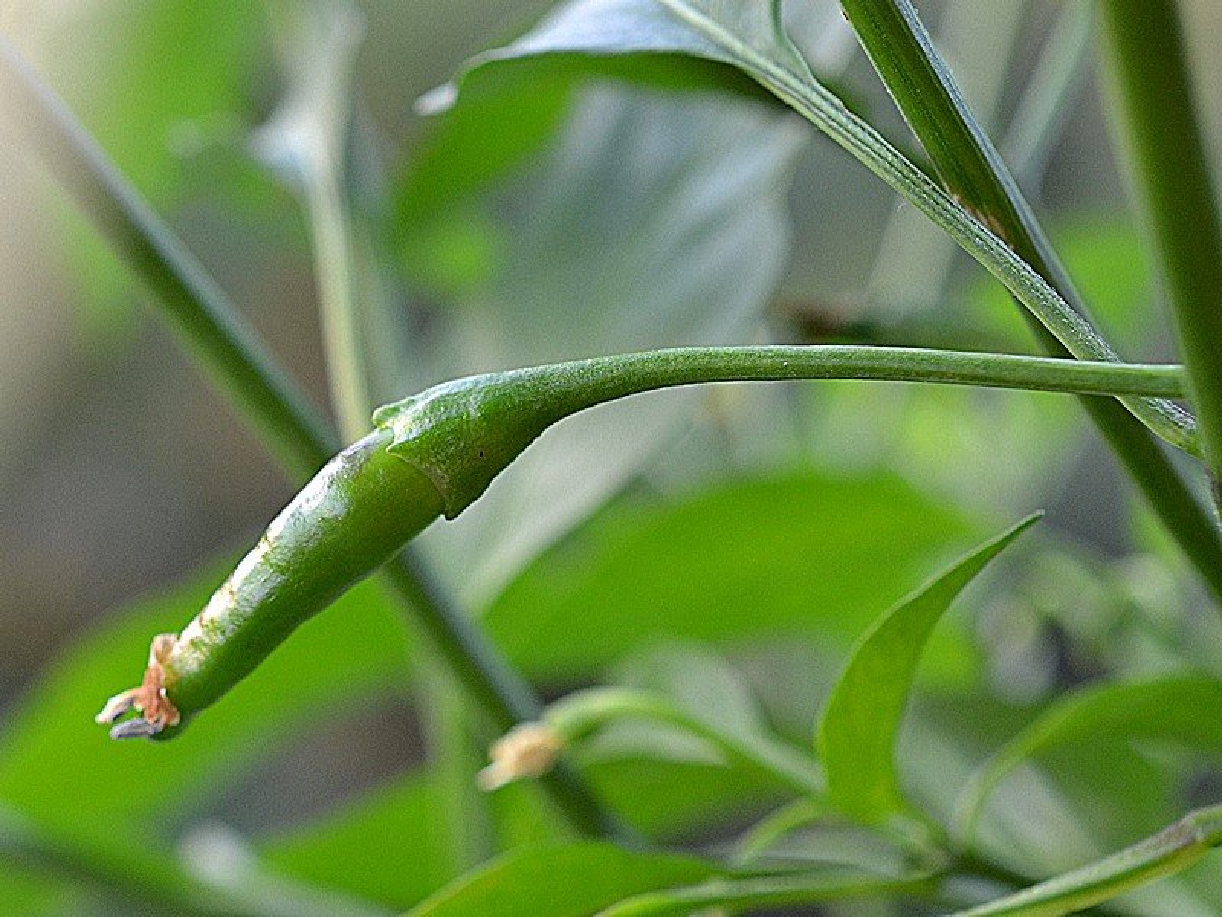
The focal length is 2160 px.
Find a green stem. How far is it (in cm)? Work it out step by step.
Position in the image: (552, 395)
Edges: (381, 425), (1175, 370)
Size in pixels = sqrt((1175 - 381)^2 + (425 - 370)^2) = 796 px
Real size: about 2.9 cm
Depth = focal length * real size / size in pixels = 2160 * 2.9 / 796 = 7.9 cm
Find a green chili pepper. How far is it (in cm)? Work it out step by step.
Position in the image: (472, 454)
Edges: (98, 714), (1175, 370)
Size in pixels = sqrt((1175 - 98)^2 + (714 - 370)^2) = 1131 px
Real size: about 4.1 cm
Depth = focal length * real size / size in pixels = 2160 * 4.1 / 1131 = 7.8 cm
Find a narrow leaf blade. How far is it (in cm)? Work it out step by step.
Position in the image: (888, 691)
Edges: (833, 801), (1028, 517)
Size in pixels = sqrt((1028 - 833)^2 + (801 - 517)^2) = 345 px
Real size: about 1.6 cm
Depth = focal length * real size / size in pixels = 2160 * 1.6 / 345 = 10.0 cm
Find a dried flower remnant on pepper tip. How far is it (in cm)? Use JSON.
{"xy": [144, 699], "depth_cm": 8.4}
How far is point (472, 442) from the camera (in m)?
0.079
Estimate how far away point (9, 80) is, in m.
0.108
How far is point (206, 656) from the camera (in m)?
0.081
